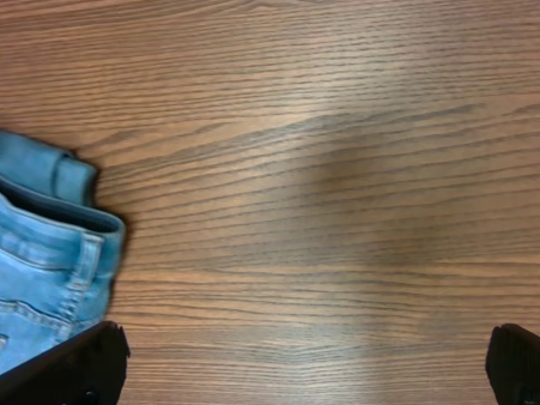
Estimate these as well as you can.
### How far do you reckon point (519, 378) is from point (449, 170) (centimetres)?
22.9 cm

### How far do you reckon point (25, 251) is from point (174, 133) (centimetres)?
16.1 cm

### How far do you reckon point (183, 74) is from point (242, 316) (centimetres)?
20.3 cm

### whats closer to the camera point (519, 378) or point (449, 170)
Point (519, 378)

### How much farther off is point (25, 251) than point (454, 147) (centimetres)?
6.5 cm

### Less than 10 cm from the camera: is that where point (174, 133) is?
Nope

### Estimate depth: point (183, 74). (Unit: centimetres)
30.4 cm

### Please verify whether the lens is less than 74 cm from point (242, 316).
Yep

